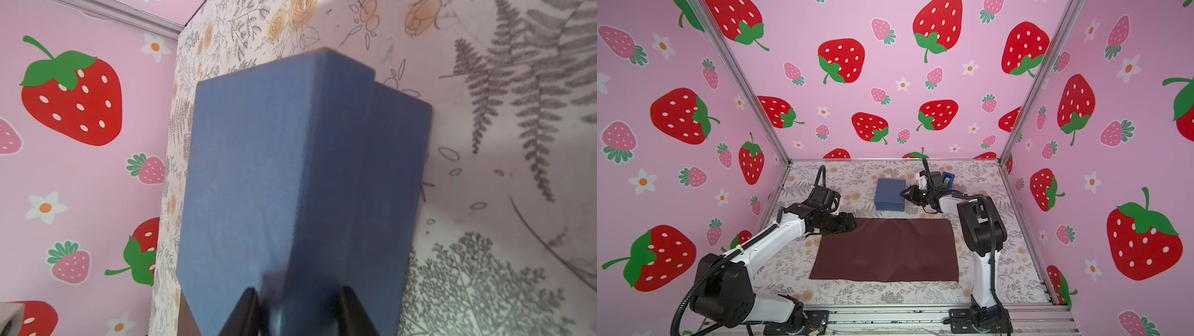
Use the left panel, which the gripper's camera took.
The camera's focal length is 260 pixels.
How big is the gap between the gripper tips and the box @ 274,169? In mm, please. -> The distance separating the box @ 274,169 from the fingertips is 46 mm.
